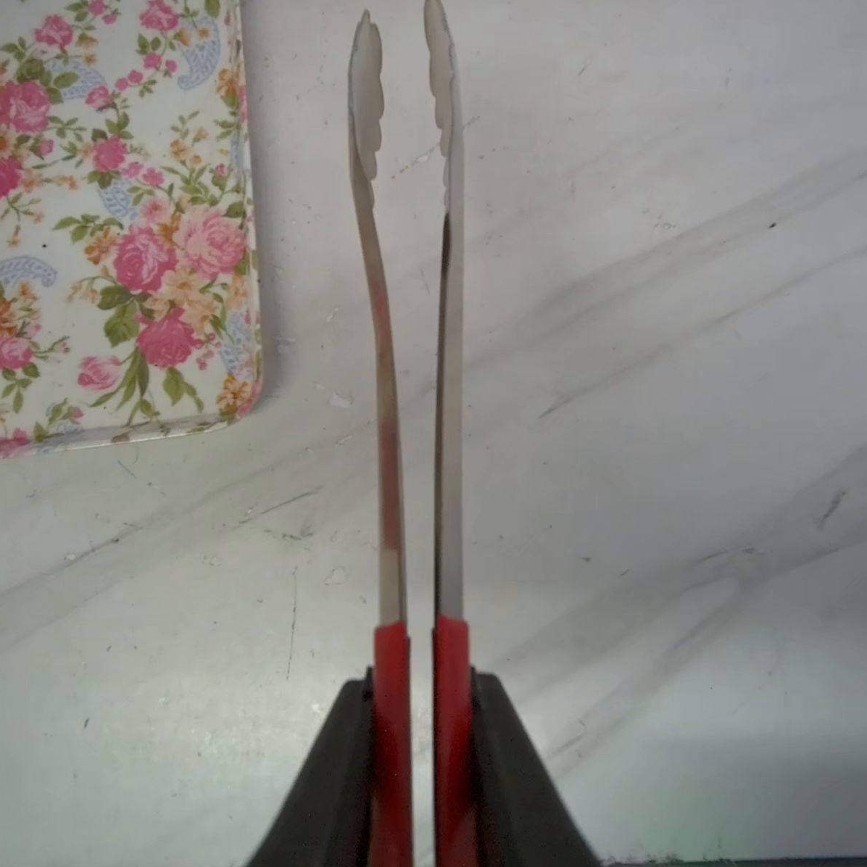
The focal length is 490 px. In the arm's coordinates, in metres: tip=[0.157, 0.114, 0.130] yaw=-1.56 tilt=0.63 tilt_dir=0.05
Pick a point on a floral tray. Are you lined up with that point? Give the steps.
Floral tray: at (16, 273)
Where the gripper would land if lowered straight down: (419, 704)
Offset right in the picture ≈ -0.198 m
Offset up in the picture ≈ 0.138 m
Picture right, in the arm's axes = (cos(yaw), sin(yaw)) = (cos(-1.56), sin(-1.56)) = (0.011, -1.000)
Picture up, in the arm's axes = (-sin(yaw), cos(yaw)) = (1.000, 0.011)
Move = offset right · picture right + offset up · picture up = -0.198 · (0.011, -1.000) + 0.138 · (1.000, 0.011) = (0.136, 0.200) m
Target = tip + move = (0.157, 0.114) + (0.136, 0.200) = (0.293, 0.314) m
Length of the move = √(0.136² + 0.200²) = 0.242 m
Lined up (within 0.02 m)? 0.242 ≥ 0.02, so no
